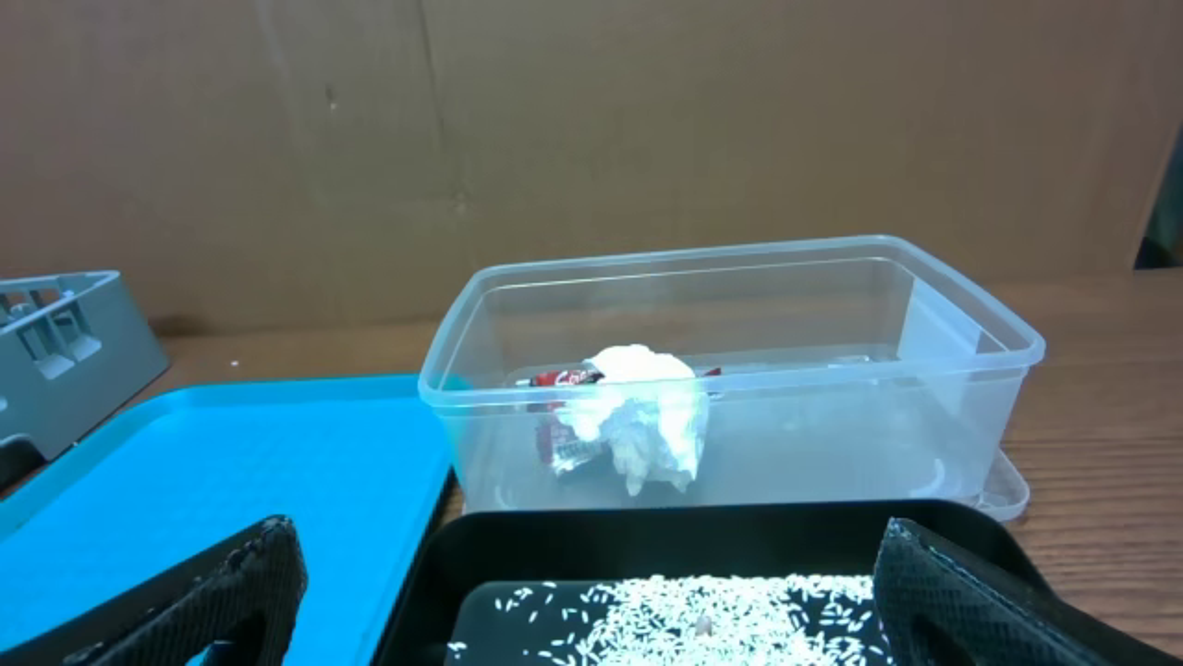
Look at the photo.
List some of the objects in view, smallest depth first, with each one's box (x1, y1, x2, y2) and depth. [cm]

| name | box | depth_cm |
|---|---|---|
| clear plastic container | [420, 237, 1044, 511] | 28.3 |
| white plastic bag | [556, 344, 710, 496] | 29.8 |
| red wrapper | [529, 368, 604, 474] | 30.7 |
| black tray | [375, 501, 1050, 666] | 30.8 |
| blue tray | [0, 376, 449, 666] | 42.2 |
| gray plastic basket | [0, 272, 168, 461] | 51.1 |

